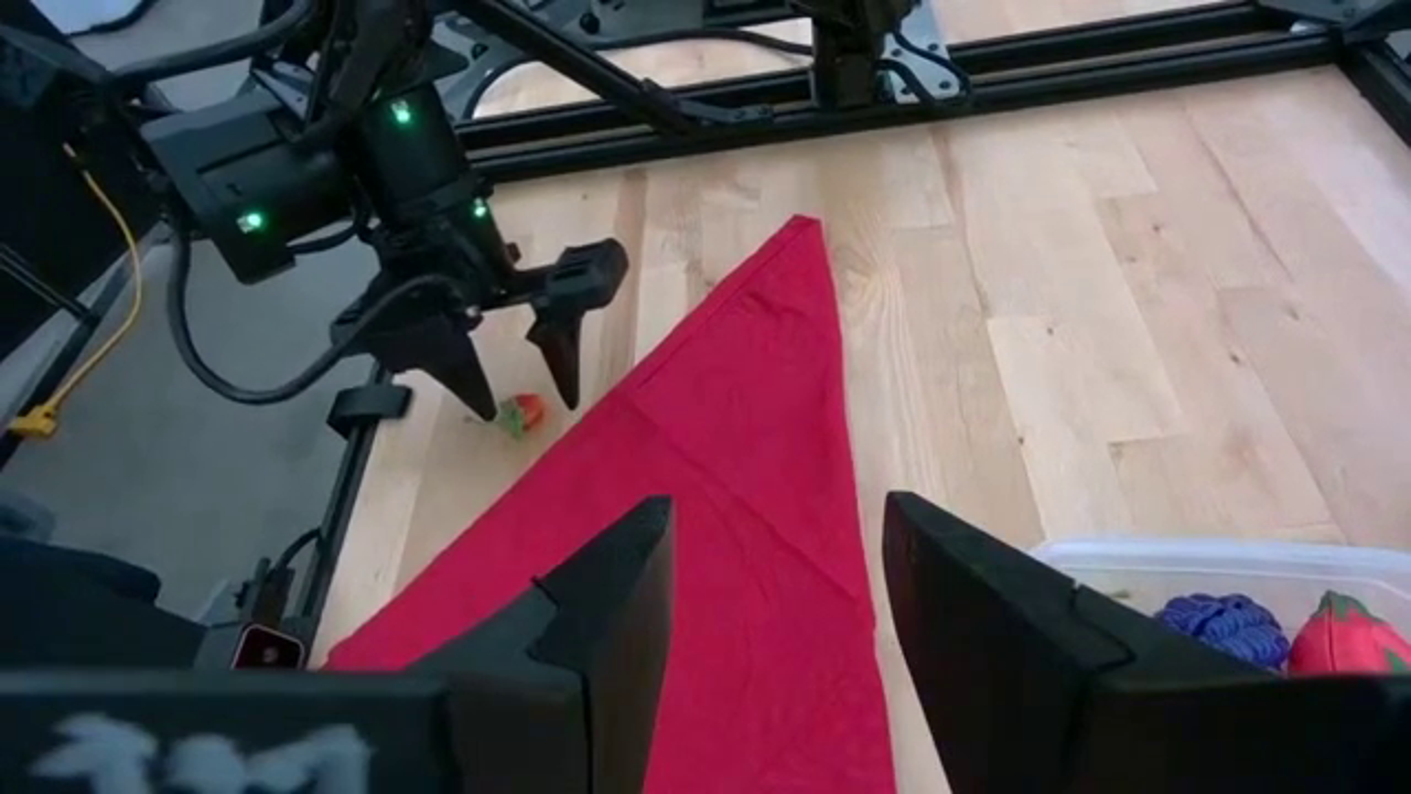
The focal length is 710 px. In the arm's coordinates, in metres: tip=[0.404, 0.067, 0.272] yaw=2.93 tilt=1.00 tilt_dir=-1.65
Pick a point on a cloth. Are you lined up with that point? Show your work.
Cloth: at (717, 428)
Where the gripper would land, going straight down: (848, 787)
Offset right in the picture ≈ -0.059 m
Offset up in the picture ≈ 0.200 m
Picture right, in the arm's axes = (cos(yaw), sin(yaw)) = (cos(2.93), sin(2.93)) = (-0.978, 0.210)
Picture up, in the arm's axes = (-sin(yaw), cos(yaw)) = (-0.210, -0.978)
Move = offset right × picture right + offset up × picture up = -0.059 × (-0.978, 0.210) + 0.200 × (-0.210, -0.978) = (0.016, -0.208) m
Goal = tip + move = (0.404, 0.067) + (0.016, -0.208) = (0.420, -0.141) m
Length of the move = √(0.016² + (-0.208)²) = 0.209 m
Lined up (within 0.02 m)? 0.209 ≥ 0.02, so no
